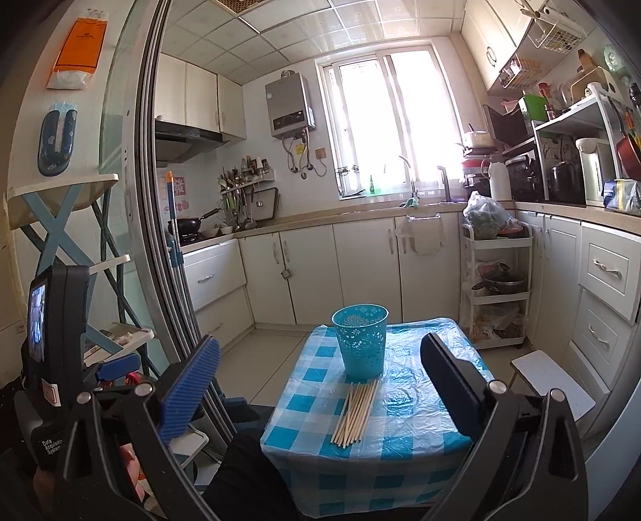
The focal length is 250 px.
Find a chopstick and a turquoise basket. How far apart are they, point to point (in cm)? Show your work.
Chopstick: pixel (359, 400), depth ≈ 48.5 cm
Turquoise basket: pixel (355, 337), depth ≈ 53.1 cm
Difference in the image plane ≈ 13.9 cm
Depth difference = 53.1 - 48.5 = 4.6 cm
Straight-line distance = √(difference in the image plane² + depth difference²) = √(13.9² + 4.6²) = 14.6 cm
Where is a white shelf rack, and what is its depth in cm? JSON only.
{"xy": [470, 247], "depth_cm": 100.2}
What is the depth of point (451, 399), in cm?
7.9
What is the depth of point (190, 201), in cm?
194.5
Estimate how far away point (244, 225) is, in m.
2.013
